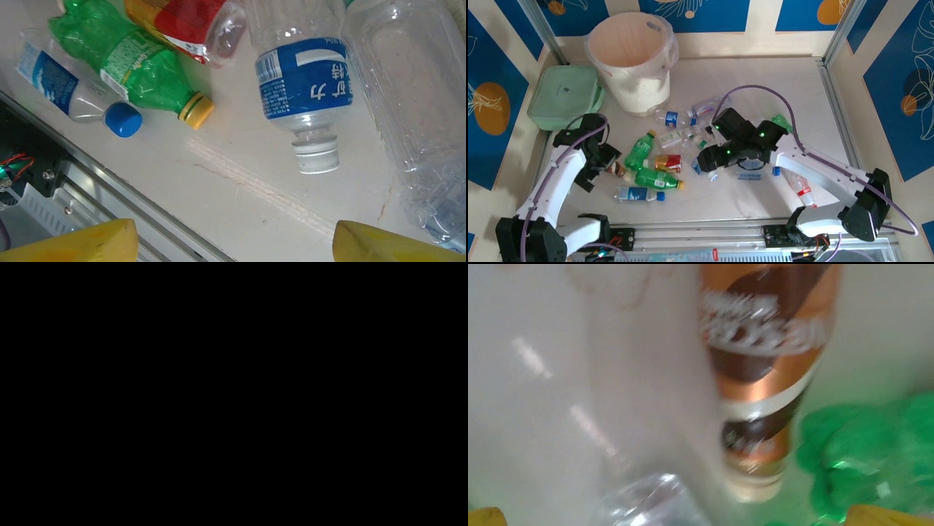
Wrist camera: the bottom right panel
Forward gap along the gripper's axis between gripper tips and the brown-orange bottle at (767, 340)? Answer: 0.053 m.
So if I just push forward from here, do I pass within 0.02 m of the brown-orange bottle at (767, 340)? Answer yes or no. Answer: No.
